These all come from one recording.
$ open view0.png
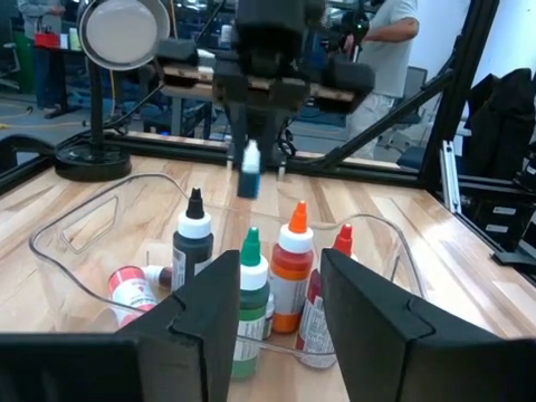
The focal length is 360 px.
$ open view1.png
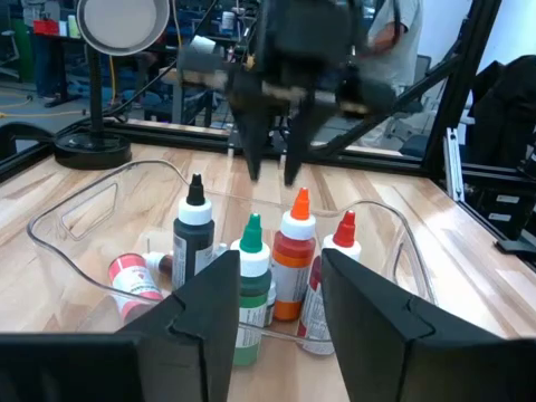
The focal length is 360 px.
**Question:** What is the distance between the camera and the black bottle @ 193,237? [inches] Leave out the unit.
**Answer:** 11.6

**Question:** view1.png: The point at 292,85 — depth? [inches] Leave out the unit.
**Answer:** 11.5

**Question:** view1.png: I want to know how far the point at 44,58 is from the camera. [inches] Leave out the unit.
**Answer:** 153.2

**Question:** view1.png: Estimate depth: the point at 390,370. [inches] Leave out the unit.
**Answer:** 2.6

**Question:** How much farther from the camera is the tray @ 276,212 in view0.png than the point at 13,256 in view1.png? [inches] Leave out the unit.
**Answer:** 8.9

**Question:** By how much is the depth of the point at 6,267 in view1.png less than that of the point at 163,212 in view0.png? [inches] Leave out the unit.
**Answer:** 7.3

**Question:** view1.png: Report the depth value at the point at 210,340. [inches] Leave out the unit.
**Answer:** 2.5

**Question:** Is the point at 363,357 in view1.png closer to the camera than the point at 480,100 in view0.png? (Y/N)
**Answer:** Y.

